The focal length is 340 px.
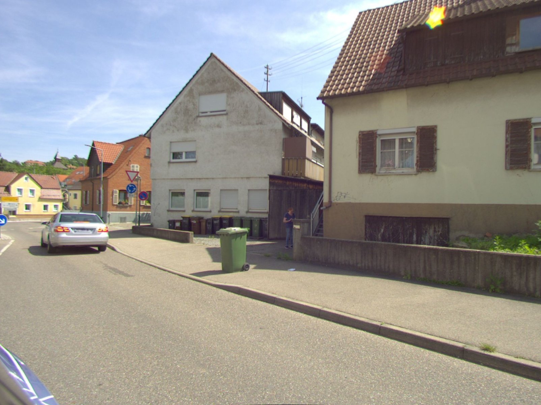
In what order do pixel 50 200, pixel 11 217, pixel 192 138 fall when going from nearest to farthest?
pixel 192 138
pixel 11 217
pixel 50 200

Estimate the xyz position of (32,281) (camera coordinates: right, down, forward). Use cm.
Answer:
(-539, 174, 793)

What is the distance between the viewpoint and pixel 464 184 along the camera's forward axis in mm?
9269

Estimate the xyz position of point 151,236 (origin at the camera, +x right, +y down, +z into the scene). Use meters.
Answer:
(-6.32, 1.79, 18.35)

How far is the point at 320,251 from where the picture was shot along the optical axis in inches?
355

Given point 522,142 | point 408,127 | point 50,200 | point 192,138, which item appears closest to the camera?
point 522,142

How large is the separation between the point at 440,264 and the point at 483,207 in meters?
3.69

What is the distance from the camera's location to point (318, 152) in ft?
83.1

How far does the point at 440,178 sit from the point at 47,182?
70942mm

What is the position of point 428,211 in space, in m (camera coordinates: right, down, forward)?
(4.65, 0.26, 9.71)

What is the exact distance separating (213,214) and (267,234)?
13.6 ft

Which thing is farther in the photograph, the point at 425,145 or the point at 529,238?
the point at 425,145

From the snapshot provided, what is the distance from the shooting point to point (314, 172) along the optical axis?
20.4 metres

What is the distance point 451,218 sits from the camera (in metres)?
9.40

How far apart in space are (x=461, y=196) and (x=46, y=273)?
11.4 meters

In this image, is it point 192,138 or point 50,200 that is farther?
point 50,200

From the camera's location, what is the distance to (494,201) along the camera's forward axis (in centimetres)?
890

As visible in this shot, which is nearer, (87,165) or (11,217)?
(87,165)

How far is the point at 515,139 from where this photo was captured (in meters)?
8.65

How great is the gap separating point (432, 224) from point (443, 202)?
671 millimetres

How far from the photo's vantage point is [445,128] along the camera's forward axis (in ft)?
31.4

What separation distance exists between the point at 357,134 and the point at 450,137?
9.03 feet

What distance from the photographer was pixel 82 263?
11099mm
